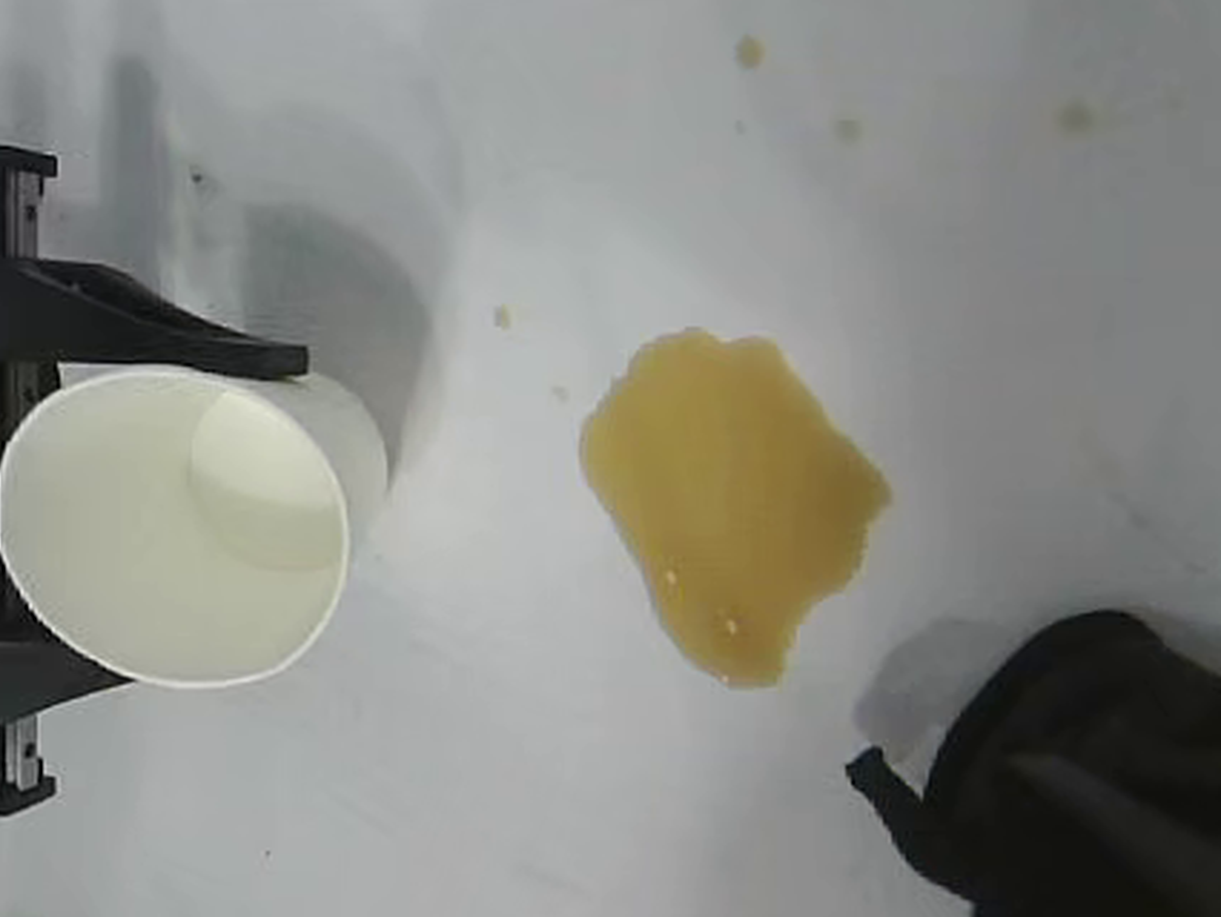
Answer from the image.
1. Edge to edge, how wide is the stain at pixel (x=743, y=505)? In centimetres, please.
6.3 cm.
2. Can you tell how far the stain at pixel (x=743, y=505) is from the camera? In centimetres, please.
30.1 cm.
